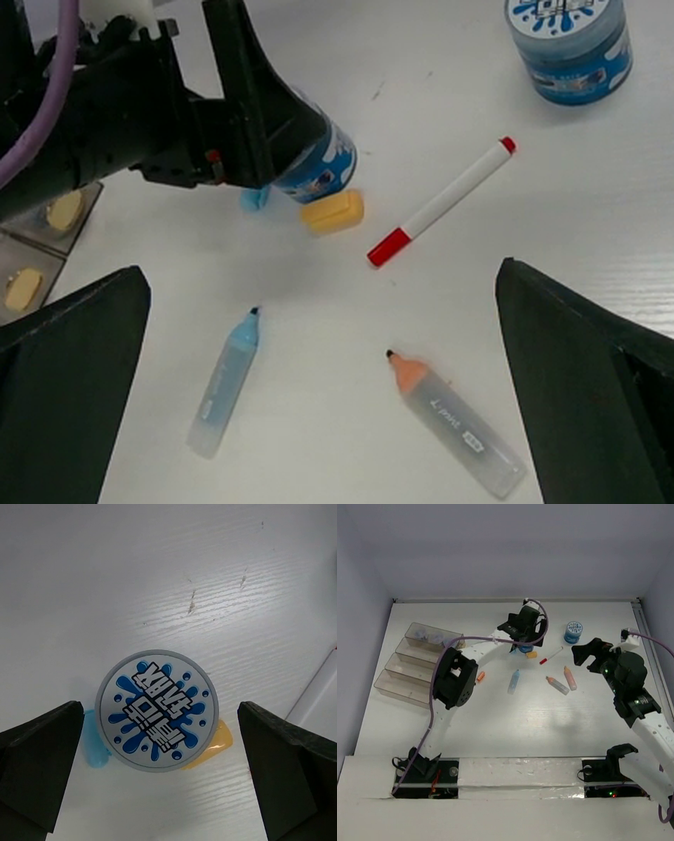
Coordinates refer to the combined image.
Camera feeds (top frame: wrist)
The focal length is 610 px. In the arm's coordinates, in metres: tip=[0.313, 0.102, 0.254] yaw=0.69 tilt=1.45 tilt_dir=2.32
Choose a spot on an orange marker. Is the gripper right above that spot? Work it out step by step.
Orange marker: pixel (455, 423)
Going straight down, the gripper lands at: (546, 435)
Offset right in the image ~ -0.047 m
Offset up in the image ~ 0.010 m
Image right, in the arm's axes = (cos(yaw), sin(yaw)) = (cos(0.69), sin(0.69)) = (0.771, 0.637)
Image up, in the arm's axes = (-sin(yaw), cos(yaw)) = (-0.637, 0.771)
Move = offset right * image right + offset up * image up = -0.047 * (0.771, 0.637) + 0.010 * (-0.637, 0.771) = (-0.043, -0.022) m
Target = tip + move = (0.313, 0.102) + (-0.043, -0.022) = (0.270, 0.080) m
Length of the move = sqrt((-0.043)**2 + (-0.022)**2) = 0.048 m
Lined up (within 0.02 m)? 0.048 >= 0.02, so no
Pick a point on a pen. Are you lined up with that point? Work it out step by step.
Pen: pixel (446, 202)
Going straight down, the gripper lands at: (546, 435)
Offset right in the image ~ -0.036 m
Offset up in the image ~ 0.149 m
Image right, in the arm's axes = (cos(yaw), sin(yaw)) = (cos(0.69), sin(0.69)) = (0.771, 0.637)
Image up, in the arm's axes = (-sin(yaw), cos(yaw)) = (-0.637, 0.771)
Move = offset right * image right + offset up * image up = -0.036 * (0.771, 0.637) + 0.149 * (-0.637, 0.771) = (-0.123, 0.092) m
Target = tip + move = (0.313, 0.102) + (-0.123, 0.092) = (0.190, 0.194) m
Length of the move = sqrt((-0.123)**2 + 0.092**2) = 0.154 m
Lined up (within 0.02 m)? 0.154 >= 0.02, so no
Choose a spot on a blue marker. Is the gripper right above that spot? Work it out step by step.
Blue marker: pixel (227, 384)
Going straight down, the gripper lands at: (546, 435)
Offset right in the image ~ -0.205 m
Offset up in the image ~ 0.051 m
Image right, in the arm's axes = (cos(yaw), sin(yaw)) = (cos(0.69), sin(0.69)) = (0.771, 0.637)
Image up, in the arm's axes = (-sin(yaw), cos(yaw)) = (-0.637, 0.771)
Move = offset right * image right + offset up * image up = -0.205 * (0.771, 0.637) + 0.051 * (-0.637, 0.771) = (-0.191, -0.091) m
Target = tip + move = (0.313, 0.102) + (-0.191, -0.091) = (0.122, 0.011) m
Length of the move = sqrt((-0.191)**2 + (-0.091)**2) = 0.212 m
Lined up (within 0.02 m)? 0.212 >= 0.02, so no
